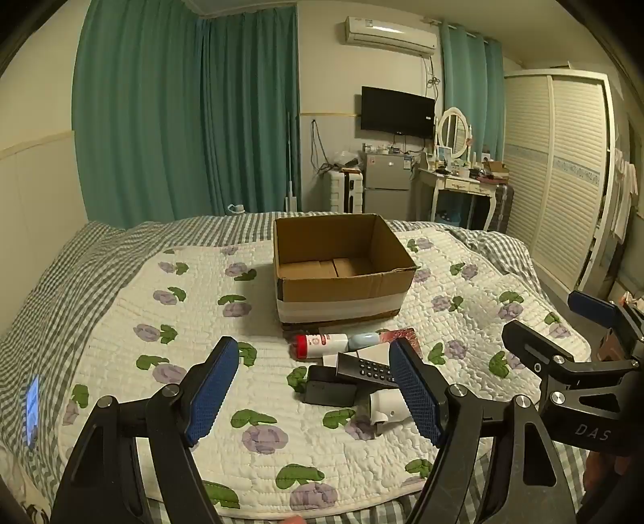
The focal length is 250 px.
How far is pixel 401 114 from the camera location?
181.8 cm

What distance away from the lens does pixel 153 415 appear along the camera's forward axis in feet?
0.20

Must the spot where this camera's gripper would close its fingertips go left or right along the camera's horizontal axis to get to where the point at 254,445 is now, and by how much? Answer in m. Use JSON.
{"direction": "left", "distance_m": 0.059}

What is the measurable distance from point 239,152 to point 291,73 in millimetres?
932

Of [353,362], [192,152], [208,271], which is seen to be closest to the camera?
[353,362]

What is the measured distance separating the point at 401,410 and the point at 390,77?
254.3 centimetres

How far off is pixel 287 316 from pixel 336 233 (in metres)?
0.22

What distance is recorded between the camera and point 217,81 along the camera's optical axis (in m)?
1.70

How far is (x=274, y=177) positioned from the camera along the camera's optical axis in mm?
2274

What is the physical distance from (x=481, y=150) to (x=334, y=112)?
1583 mm

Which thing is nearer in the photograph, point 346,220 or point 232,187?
point 346,220

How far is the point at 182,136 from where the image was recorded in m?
1.56

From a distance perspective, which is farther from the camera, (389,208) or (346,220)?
(389,208)

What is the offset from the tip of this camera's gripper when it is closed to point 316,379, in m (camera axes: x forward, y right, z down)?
(0.161, 0.005, 0.094)

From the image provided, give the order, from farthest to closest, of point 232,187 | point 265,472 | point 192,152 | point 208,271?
point 232,187, point 192,152, point 208,271, point 265,472

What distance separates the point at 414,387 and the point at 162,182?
1.81 meters

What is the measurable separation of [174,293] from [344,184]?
1697 mm

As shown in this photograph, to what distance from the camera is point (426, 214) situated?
2.14 metres

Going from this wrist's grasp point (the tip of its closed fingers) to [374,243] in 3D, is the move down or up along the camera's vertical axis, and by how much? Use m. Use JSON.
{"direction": "up", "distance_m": 0.105}

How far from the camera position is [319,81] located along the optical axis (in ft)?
5.75

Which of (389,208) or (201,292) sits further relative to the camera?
(389,208)

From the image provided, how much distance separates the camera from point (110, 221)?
96.6cm

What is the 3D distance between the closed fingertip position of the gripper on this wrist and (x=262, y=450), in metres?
0.17

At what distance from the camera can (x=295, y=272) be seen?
20.44 inches

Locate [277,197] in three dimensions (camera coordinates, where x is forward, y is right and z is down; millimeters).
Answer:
(2378, -347, -788)

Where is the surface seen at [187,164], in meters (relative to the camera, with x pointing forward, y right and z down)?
(1.741, -1.045, -0.935)

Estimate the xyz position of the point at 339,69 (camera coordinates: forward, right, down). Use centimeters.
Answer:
(167.5, 25.4, -188.5)
